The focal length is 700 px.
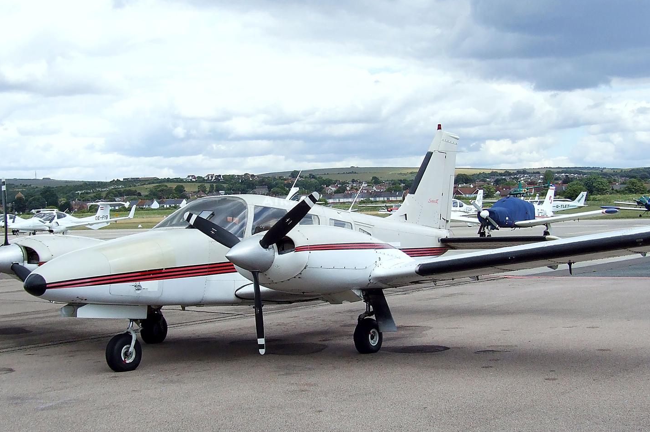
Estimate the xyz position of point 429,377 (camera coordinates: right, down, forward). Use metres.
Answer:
(1.33, 2.06, 8.96)

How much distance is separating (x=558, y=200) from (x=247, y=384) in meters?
70.6

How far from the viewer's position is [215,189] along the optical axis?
14136 mm

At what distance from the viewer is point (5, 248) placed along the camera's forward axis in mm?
12051

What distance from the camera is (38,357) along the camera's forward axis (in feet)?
36.3

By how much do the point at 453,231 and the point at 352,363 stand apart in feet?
150

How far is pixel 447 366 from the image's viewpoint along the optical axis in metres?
9.65

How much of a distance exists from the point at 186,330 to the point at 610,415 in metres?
8.77

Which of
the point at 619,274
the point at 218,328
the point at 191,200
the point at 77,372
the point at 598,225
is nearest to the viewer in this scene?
the point at 77,372

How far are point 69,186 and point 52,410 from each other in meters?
61.1

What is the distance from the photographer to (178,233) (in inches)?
418

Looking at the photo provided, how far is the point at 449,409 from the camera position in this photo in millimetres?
7287

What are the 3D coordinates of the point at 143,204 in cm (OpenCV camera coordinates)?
(-707, -46, 2731)

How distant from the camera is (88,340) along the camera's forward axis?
12.7 metres

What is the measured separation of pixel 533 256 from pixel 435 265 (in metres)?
1.37

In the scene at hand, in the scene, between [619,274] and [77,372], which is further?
[619,274]

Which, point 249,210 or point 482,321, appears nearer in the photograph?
point 249,210

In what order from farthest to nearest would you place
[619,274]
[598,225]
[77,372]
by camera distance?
[598,225] → [619,274] → [77,372]

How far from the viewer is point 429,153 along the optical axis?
15270mm

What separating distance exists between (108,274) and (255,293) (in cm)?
201

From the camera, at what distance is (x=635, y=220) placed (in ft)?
198

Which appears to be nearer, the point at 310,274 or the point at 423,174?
the point at 310,274

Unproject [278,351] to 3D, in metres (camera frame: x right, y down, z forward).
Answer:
(-0.74, 2.16, 11.18)
